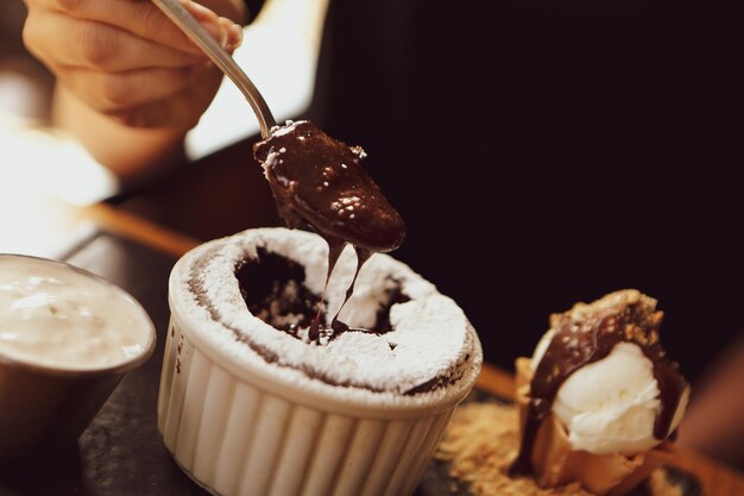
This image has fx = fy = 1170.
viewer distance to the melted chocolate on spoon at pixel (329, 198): 0.323 m.
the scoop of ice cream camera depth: 0.352 m.
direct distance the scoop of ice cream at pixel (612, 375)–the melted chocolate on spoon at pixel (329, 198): 0.103 m.
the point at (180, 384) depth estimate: 0.326 m.
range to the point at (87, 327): 0.309 m.
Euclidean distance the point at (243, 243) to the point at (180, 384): 0.052 m.
